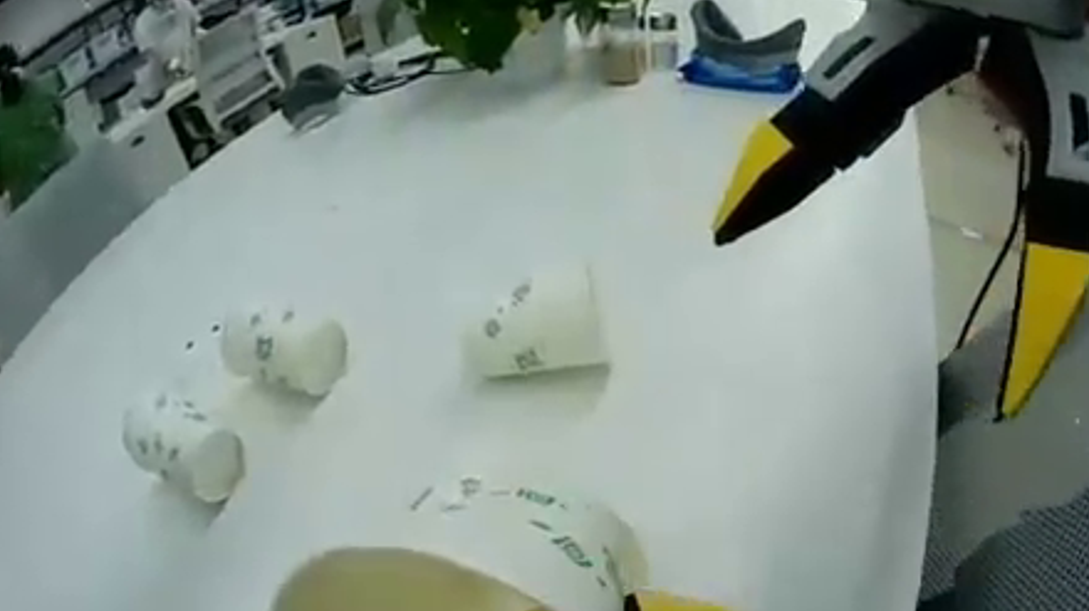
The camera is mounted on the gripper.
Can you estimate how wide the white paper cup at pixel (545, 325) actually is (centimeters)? Roughly 5.5 centimeters
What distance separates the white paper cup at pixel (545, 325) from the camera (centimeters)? Roughly 30.2 centimeters
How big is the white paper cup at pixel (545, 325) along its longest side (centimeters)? Roughly 8.0 centimeters
